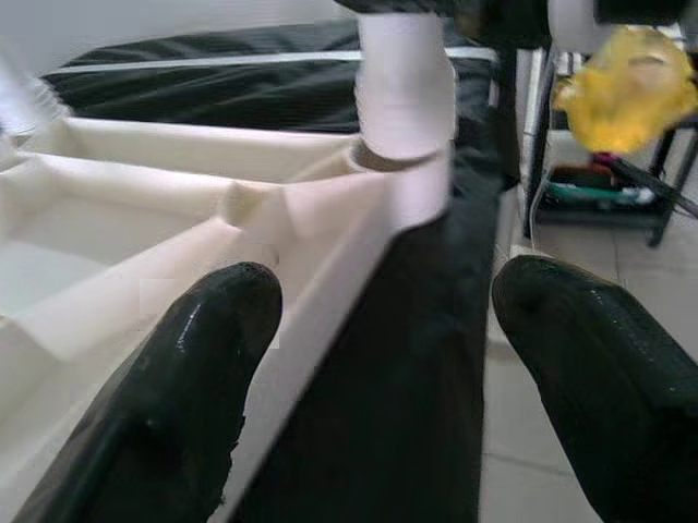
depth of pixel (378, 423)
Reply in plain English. 7.2 inches.
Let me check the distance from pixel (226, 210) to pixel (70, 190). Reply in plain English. It's about 6.3 inches.
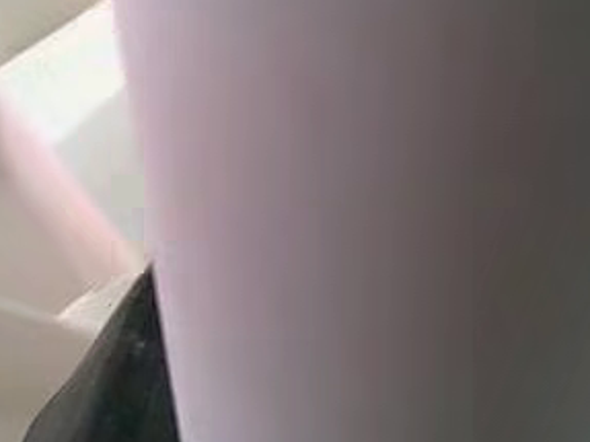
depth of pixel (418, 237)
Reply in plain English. 1.9 inches.
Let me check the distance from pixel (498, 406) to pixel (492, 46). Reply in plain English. It's about 0.9 inches.
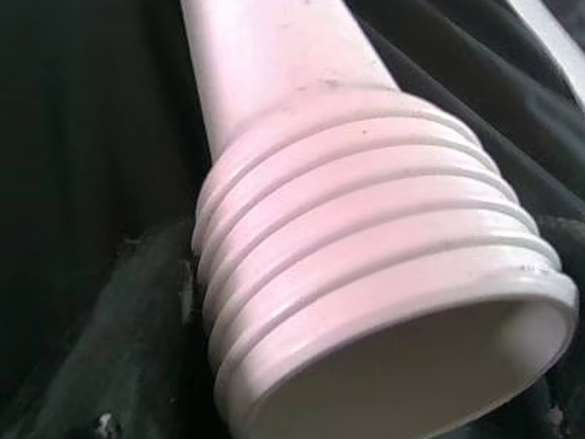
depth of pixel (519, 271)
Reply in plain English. 2.6 inches.
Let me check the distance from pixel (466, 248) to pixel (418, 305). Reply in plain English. It's about 0.4 inches.
